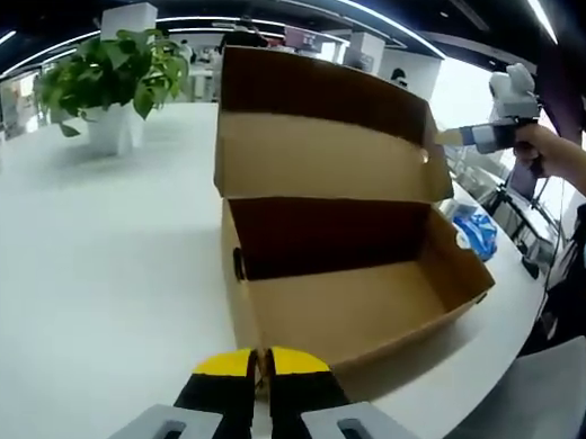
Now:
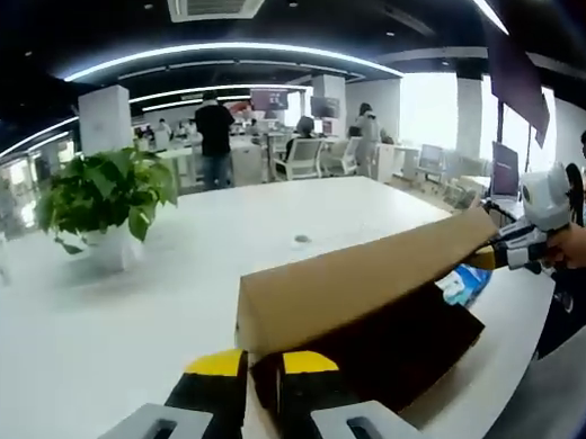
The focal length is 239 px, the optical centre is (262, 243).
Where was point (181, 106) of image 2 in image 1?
[210, 32]
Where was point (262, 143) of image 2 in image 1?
hidden
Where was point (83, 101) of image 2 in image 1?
[108, 16]
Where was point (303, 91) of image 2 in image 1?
[339, 43]
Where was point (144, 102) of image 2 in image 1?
[172, 23]
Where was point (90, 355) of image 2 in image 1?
[60, 229]
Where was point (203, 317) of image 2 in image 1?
[190, 200]
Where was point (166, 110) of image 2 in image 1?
[192, 34]
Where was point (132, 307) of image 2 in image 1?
[117, 186]
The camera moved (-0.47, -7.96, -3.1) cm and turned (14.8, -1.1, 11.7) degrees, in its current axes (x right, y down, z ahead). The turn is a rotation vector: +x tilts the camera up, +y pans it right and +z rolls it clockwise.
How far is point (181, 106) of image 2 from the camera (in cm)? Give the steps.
In image 1: (210, 32)
Lens distortion: too large to triangulate
Depth by eye ~ 549.3 cm
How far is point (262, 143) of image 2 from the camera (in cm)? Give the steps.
In image 1: hidden, so can't triangulate
Depth by eye ~ 351.1 cm
